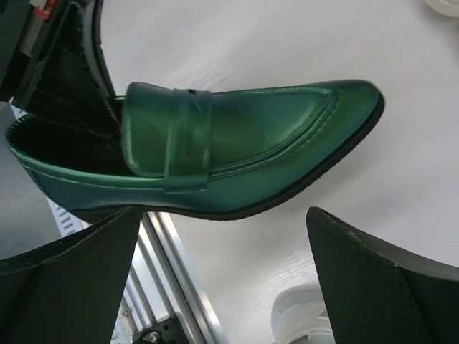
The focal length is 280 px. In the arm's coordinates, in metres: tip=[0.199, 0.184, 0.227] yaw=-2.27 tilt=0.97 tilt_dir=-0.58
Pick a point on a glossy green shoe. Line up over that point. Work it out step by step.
Glossy green shoe: at (226, 155)
Going straight down, the gripper lands at: (235, 209)
Error right in the image ≈ -0.004 m
Error up in the image ≈ 0.036 m
Image right, in the arm's axes = (cos(yaw), sin(yaw)) = (cos(-2.27), sin(-2.27)) = (-0.644, -0.765)
Image up, in the arm's axes = (-sin(yaw), cos(yaw)) = (0.765, -0.644)
Move = error right * image right + error up * image up = -0.004 * (-0.644, -0.765) + 0.036 * (0.765, -0.644) = (0.030, -0.020) m
Goal = tip + move = (0.199, 0.184) + (0.030, -0.020) = (0.229, 0.164) m
Length of the move = sqrt(0.030^2 + (-0.020)^2) = 0.036 m
Lined up to begin with (within 0.02 m)? 0.036 >= 0.02, so no
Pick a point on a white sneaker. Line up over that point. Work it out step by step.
White sneaker: at (300, 320)
Going straight down, the gripper lands at: (235, 209)
Error right in the image ≈ 0.052 m
Error up in the image ≈ -0.119 m
Image right, in the arm's axes = (cos(yaw), sin(yaw)) = (cos(-2.27), sin(-2.27)) = (-0.644, -0.765)
Image up, in the arm's axes = (-sin(yaw), cos(yaw)) = (0.765, -0.644)
Move = error right * image right + error up * image up = 0.052 * (-0.644, -0.765) + (-0.119) * (0.765, -0.644) = (-0.125, 0.037) m
Goal = tip + move = (0.199, 0.184) + (-0.125, 0.037) = (0.074, 0.221) m
Length of the move = sqrt((-0.125)^2 + 0.037^2) = 0.130 m
Lined up to begin with (within 0.02 m)? 0.130 >= 0.02, so no
